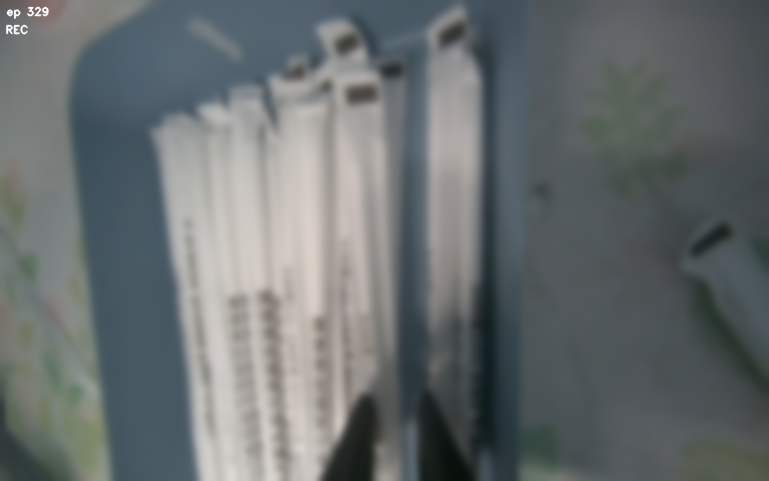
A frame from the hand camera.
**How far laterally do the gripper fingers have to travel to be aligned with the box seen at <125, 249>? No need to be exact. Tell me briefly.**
Roughly 13 cm to the left.

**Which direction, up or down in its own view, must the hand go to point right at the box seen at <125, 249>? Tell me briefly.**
The answer is up.

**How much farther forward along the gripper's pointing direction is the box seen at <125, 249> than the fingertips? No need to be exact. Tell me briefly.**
6 cm along the approach axis.

